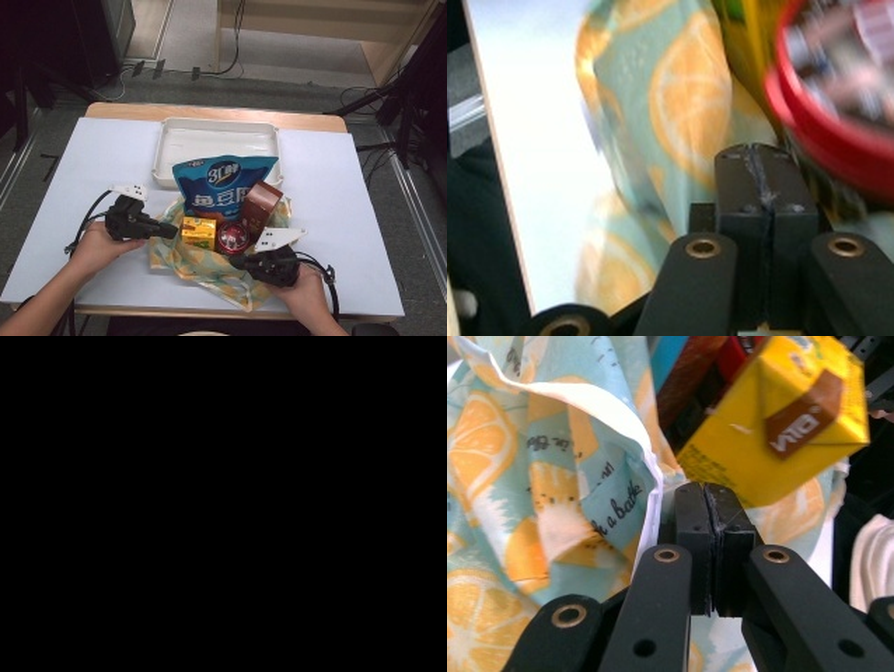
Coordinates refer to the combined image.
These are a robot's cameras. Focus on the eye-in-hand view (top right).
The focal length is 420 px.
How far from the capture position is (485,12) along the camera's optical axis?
0.28 m

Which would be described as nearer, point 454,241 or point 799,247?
point 799,247

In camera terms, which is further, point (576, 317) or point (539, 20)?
point (539, 20)

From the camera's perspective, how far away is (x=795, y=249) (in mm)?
79

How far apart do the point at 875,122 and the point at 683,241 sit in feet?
0.13

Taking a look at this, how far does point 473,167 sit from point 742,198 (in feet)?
0.84

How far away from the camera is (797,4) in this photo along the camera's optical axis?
94 millimetres

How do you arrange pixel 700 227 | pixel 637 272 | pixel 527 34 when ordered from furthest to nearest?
1. pixel 527 34
2. pixel 637 272
3. pixel 700 227

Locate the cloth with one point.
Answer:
[664,100]

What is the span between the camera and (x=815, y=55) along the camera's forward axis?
0.09 metres

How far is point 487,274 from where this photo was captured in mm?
216

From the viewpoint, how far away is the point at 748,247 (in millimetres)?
80

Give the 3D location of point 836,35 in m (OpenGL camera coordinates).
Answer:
(0.035, 0.028, -0.085)

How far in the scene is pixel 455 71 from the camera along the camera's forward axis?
135.3 centimetres

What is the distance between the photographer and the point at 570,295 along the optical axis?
156mm

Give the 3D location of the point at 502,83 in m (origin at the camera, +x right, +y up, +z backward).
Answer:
(-0.087, 0.045, -0.235)

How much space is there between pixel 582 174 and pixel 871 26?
13.2cm

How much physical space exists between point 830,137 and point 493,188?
23.5 centimetres
